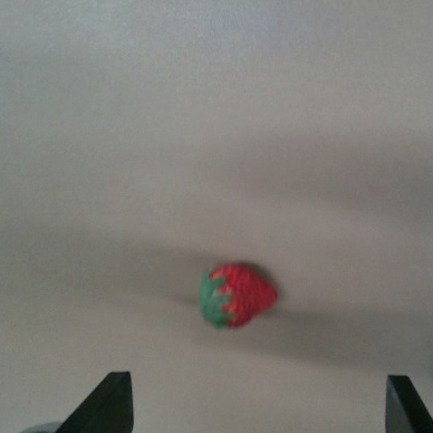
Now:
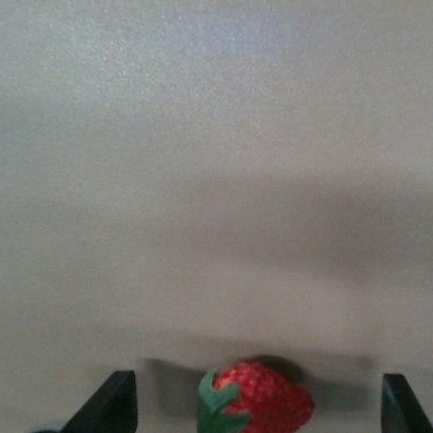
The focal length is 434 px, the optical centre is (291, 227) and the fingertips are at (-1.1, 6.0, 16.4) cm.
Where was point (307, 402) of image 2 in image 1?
[272, 293]
